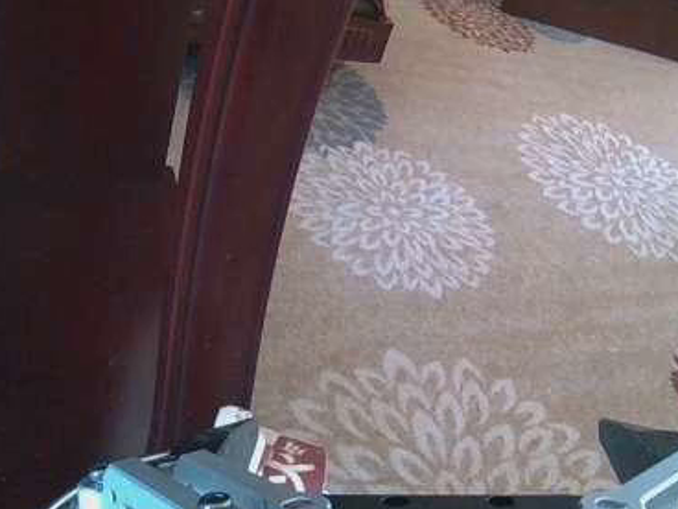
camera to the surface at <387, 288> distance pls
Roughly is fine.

The surface at <387, 288> sits about 97 cm away.

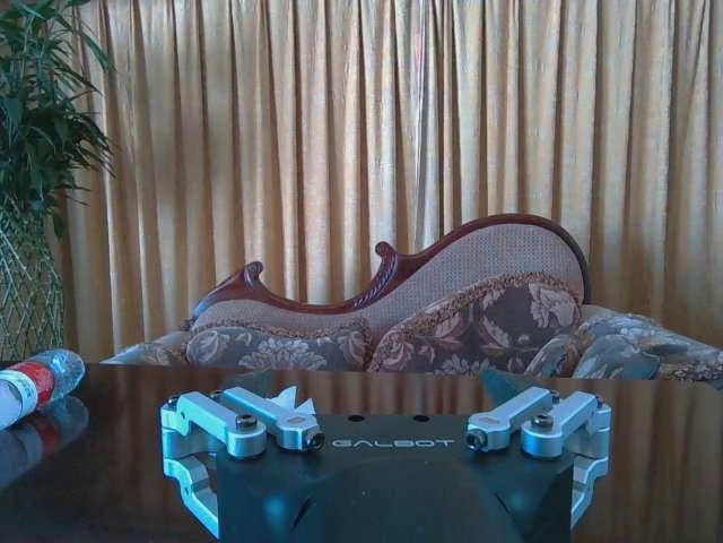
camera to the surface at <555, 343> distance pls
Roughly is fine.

The surface at <555, 343> sits about 127 cm away.

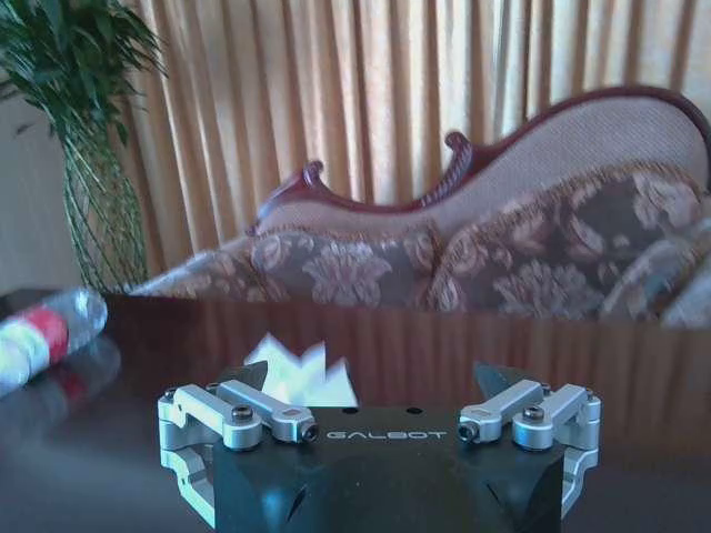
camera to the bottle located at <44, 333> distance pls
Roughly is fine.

The bottle located at <44, 333> sits about 45 cm away.

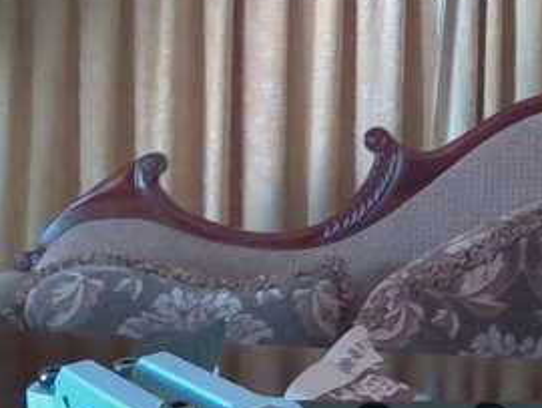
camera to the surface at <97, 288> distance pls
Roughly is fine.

The surface at <97, 288> sits about 174 cm away.

